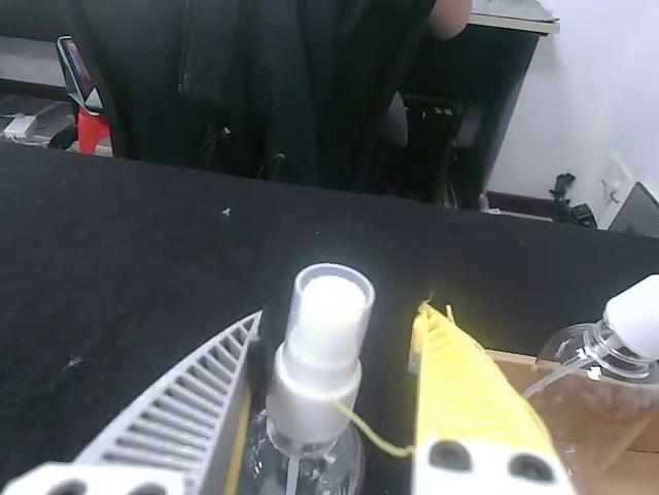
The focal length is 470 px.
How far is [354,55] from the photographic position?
0.58 metres

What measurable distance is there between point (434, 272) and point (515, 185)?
157.0 cm

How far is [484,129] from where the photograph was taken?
1636 millimetres

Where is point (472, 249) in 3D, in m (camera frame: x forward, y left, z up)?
(0.390, -0.129, -0.006)

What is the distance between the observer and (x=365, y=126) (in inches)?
25.89

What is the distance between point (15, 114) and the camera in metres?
1.92

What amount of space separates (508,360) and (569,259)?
21.7cm

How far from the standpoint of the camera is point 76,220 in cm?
36.7

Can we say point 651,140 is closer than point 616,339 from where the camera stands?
No

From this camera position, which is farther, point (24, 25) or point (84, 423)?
point (24, 25)

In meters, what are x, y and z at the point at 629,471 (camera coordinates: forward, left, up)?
(0.241, -0.162, -0.119)

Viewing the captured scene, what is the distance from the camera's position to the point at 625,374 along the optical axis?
15.7 cm

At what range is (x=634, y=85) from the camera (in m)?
1.39

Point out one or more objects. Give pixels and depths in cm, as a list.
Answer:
- white wall [608, 93]: 149.2 cm
- capped bottle [314, 361]: 10.7 cm

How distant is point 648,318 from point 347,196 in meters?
0.31

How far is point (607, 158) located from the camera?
1.50 m

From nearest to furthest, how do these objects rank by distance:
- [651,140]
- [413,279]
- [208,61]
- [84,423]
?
[84,423] → [413,279] → [208,61] → [651,140]

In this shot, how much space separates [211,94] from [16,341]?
1.223 ft
